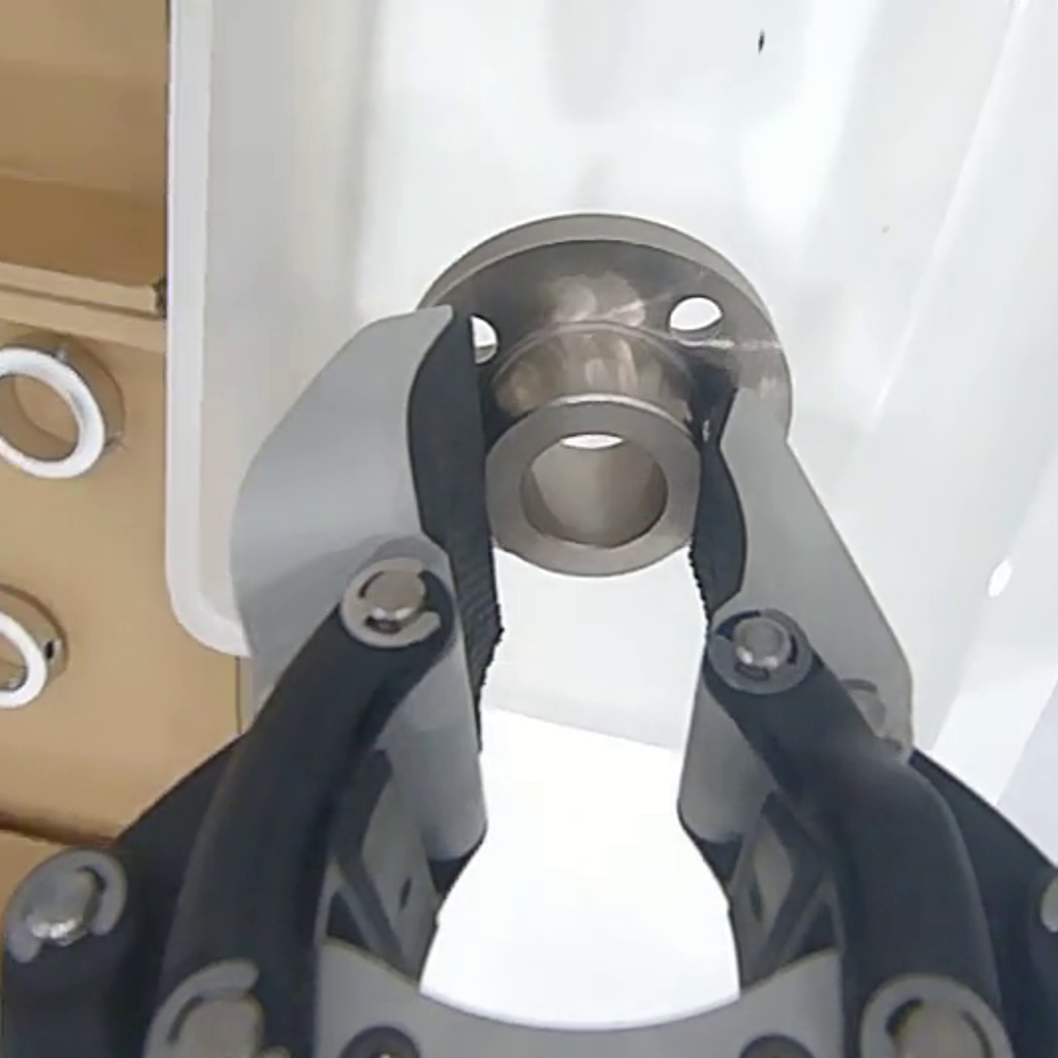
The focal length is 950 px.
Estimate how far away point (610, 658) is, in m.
0.262
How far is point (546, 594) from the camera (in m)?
0.282
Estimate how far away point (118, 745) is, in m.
0.401
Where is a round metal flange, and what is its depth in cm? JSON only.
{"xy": [612, 316], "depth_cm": 13.1}
